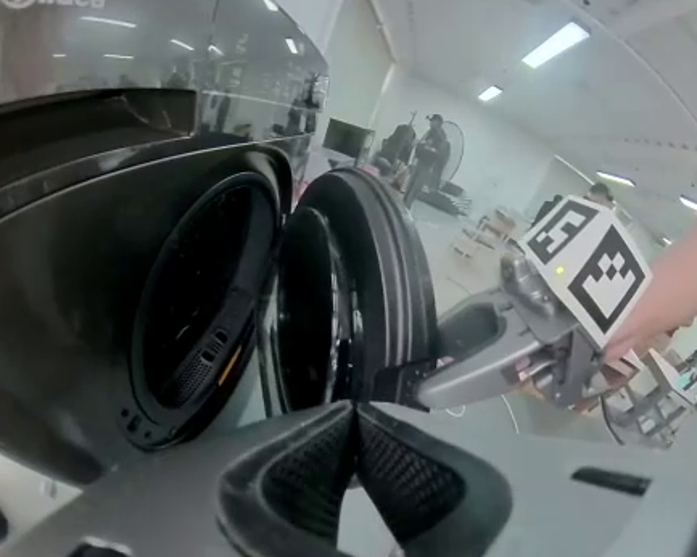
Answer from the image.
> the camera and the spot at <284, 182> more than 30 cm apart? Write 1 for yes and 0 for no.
1
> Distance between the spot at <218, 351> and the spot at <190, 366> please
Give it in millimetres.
69 mm
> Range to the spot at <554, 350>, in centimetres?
13.1 cm
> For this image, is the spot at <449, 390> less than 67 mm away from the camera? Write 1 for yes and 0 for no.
0
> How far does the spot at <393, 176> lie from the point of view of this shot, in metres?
5.716 m
